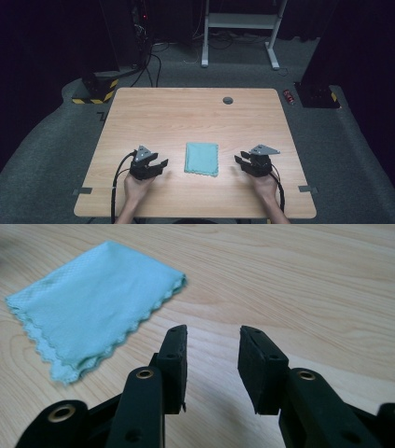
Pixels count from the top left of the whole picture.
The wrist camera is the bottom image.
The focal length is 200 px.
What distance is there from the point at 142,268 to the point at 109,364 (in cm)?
10.9

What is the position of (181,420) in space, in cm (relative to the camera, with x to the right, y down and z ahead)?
(-1.0, 5.1, 12.1)

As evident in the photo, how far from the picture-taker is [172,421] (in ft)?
0.40

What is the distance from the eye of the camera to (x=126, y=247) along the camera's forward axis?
0.754 ft

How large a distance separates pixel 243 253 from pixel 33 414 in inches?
8.84

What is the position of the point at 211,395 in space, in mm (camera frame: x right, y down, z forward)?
(9, 38, 129)

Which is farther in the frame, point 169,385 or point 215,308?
point 215,308

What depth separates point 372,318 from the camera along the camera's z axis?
0.15 metres

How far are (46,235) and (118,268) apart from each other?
0.15 meters

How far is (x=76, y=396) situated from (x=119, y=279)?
118 mm

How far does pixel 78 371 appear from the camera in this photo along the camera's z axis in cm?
14.4

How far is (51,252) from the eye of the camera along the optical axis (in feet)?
0.80

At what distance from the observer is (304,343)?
0.15 m

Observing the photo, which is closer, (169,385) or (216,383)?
(169,385)

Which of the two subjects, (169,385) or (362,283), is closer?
(169,385)

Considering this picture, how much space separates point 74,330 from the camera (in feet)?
0.55

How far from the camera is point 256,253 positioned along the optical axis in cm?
21.3
